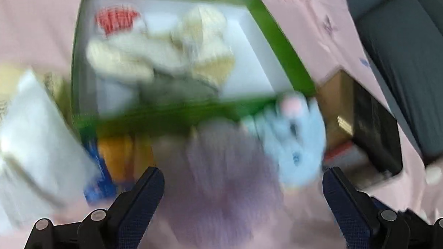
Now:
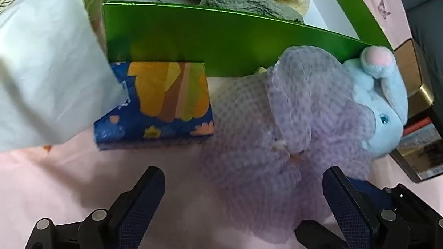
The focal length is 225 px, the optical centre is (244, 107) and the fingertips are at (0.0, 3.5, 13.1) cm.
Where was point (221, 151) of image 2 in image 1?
[167, 198]
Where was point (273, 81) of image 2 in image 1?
[189, 157]
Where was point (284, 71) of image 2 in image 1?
[200, 151]
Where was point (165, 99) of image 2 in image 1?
[126, 170]
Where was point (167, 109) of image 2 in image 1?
[128, 177]
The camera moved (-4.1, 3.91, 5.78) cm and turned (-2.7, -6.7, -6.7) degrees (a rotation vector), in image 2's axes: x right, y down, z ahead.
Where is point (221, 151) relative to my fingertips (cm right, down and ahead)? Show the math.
In image 1: (167, 198)
Lens distortion: too large to triangulate
Depth by eye ≈ 13.2 cm
Right of the camera = (x - centre x) · depth / focal length = (221 - 244) · 13.2 / 225 = -1.3 cm
Down from the camera = (y - centre y) · depth / focal length = (151 - 107) · 13.2 / 225 = 2.6 cm
Offset = (right, down, depth) - fingertips = (-1.3, 2.6, 13.2) - (0.0, 3.5, 13.1) = (-1.3, -0.9, 0.1) cm
Between the fingers? yes
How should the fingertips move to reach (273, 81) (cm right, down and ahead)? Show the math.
In image 1: (189, 157)
Lens distortion: small
With the camera's turn undone = (189, 157) rotated by (2.7, 6.7, 6.7) degrees = (212, 140)
Parallax in x = 212 - 273 = -61 px
Pixels from centre = 212 - 244 = -32 px
Depth = (focal length · move right - pixels from centre · move ahead) / parallax = (225 · (-4.1) - (-32) · 5.78) / (-61) = (-922.5 - (-184.96)) / (-61) = -737.54 / (-61) = 12.1 cm
Right of the camera = (x - centre x) · depth / focal length = (273 - 244) · 12.1 / 225 = 1.6 cm
Down from the camera = (y - centre y) · depth / focal length = (81 - 107) · 12.1 / 225 = -1.4 cm
Offset = (right, down, depth) - fingertips = (1.6, -1.4, 12.1) - (0.0, 3.5, 13.1) = (1.6, -4.9, -1.0) cm
Between the fingers? no
